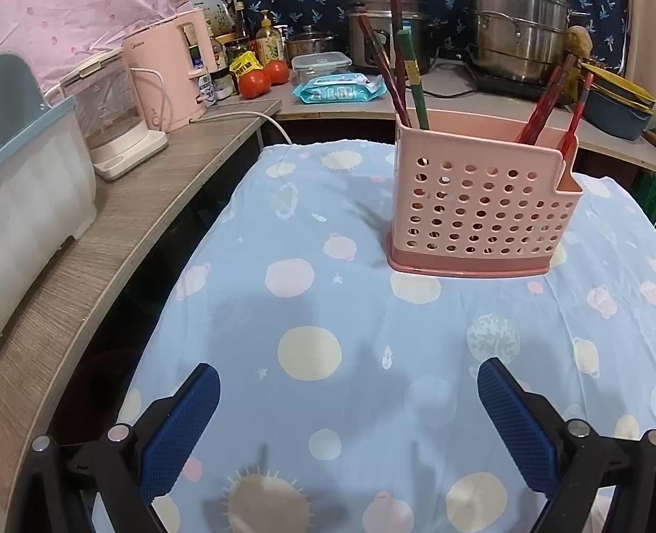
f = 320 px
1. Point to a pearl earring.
I can't see the pearl earring here.
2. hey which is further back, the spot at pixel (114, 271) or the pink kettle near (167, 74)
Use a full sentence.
Between the spot at pixel (114, 271) and the pink kettle near (167, 74), the greater distance from the camera belongs to the pink kettle near (167, 74).
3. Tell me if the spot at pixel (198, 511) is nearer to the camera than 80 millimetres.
No
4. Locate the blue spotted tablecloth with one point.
(345, 326)
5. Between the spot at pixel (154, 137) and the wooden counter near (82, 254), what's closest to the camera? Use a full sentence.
When the spot at pixel (154, 137) and the wooden counter near (82, 254) are compared by distance to the camera, the closer is the wooden counter near (82, 254).
